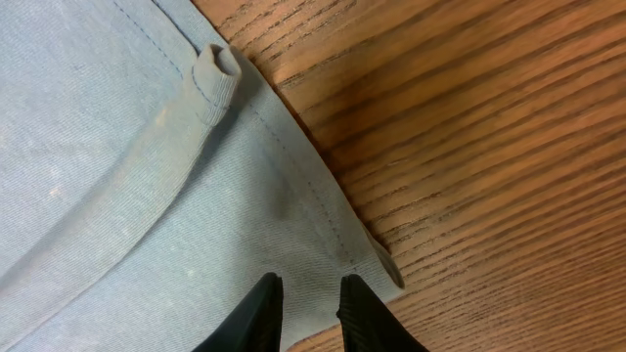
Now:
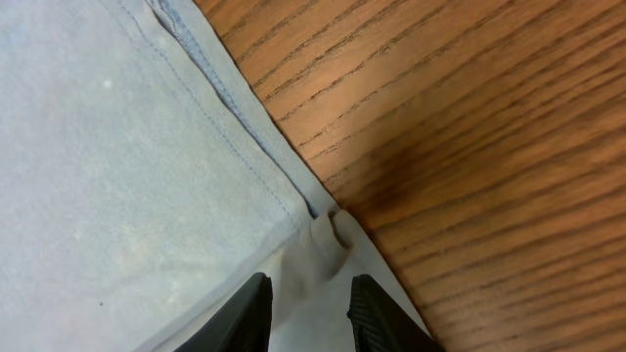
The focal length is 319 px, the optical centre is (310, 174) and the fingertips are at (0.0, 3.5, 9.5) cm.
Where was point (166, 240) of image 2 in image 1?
[32, 116]
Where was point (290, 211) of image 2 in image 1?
[180, 65]
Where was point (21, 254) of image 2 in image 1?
out of view
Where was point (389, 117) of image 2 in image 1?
out of view
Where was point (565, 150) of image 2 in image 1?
out of view
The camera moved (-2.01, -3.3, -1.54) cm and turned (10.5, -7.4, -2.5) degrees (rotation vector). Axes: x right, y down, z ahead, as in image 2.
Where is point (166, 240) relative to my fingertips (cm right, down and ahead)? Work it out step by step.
In image 1: (32, 116)
Lens distortion: small
Without the rotation = (32, 116) rotated by (-10.5, 7.4, 2.5) degrees = (103, 168)
Disparity in y = 168 - 240 = -72 px
Pixels from centre = 168 - 174 = -6 px
Depth = (focal length * move down - pixels from centre * move ahead) / disparity = (319 * (-3.3) - (-6) * (-1.54)) / (-72) = (-1052.7 - 9.24) / (-72) = -1061.94 / (-72) = 14.7 cm
Right of the camera = (x - centre x) * depth / focal length = (166 - 310) * 14.7 / 319 = -6.6 cm
Down from the camera = (y - centre y) * depth / focal length = (240 - 174) * 14.7 / 319 = 3.0 cm
From the fingertips = (right, down, depth) - fingertips = (-6.6, 3.0, 14.7) - (0.0, 3.5, 9.5) = (-6.6, -0.5, 5.2) cm
Between the fingers? no
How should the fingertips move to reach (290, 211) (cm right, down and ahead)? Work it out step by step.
In image 1: (180, 65)
Lens distortion: small
Without the rotation = (180, 65) rotated by (-10.5, 7.4, 2.5) degrees = (234, 126)
Disparity in y = 126 - 211 = -85 px
Pixels from centre = 126 - 174 = -48 px
Depth = (focal length * move down - pixels from centre * move ahead) / disparity = (319 * (-3.3) - (-48) * (-1.54)) / (-85) = (-1052.7 - 73.92) / (-85) = -1126.62 / (-85) = 13.3 cm
Right of the camera = (x - centre x) * depth / focal length = (290 - 310) * 13.3 / 319 = -0.8 cm
Down from the camera = (y - centre y) * depth / focal length = (211 - 174) * 13.3 / 319 = 1.5 cm
From the fingertips = (right, down, depth) - fingertips = (-0.8, 1.5, 13.3) - (0.0, 3.5, 9.5) = (-0.8, -2.0, 3.8) cm
Between the fingers? no
